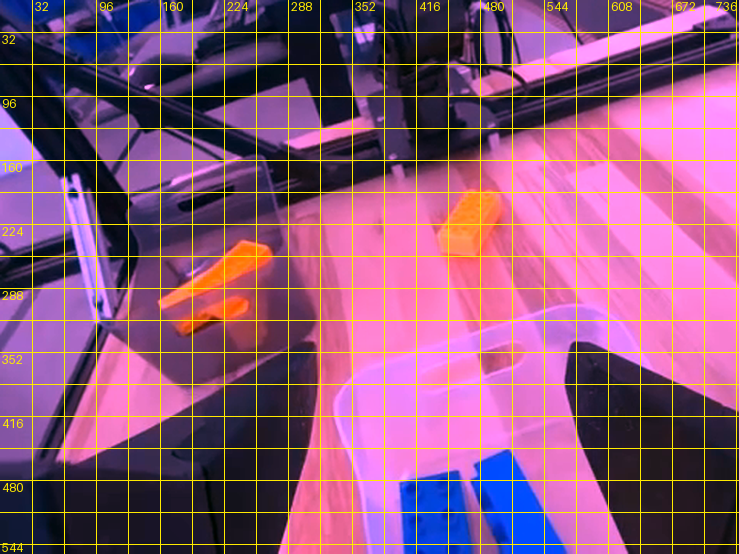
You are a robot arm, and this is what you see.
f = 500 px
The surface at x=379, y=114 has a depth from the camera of 61 centimeters.
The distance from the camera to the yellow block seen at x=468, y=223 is 40 centimeters.
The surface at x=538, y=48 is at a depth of 298 centimeters.
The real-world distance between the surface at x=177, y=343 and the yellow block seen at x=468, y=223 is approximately 24 centimeters.
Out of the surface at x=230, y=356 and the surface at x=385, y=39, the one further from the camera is the surface at x=385, y=39.
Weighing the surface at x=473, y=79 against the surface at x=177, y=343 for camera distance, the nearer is the surface at x=177, y=343.
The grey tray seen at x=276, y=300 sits 36 centimeters from the camera.
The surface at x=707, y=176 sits 39 centimeters from the camera.
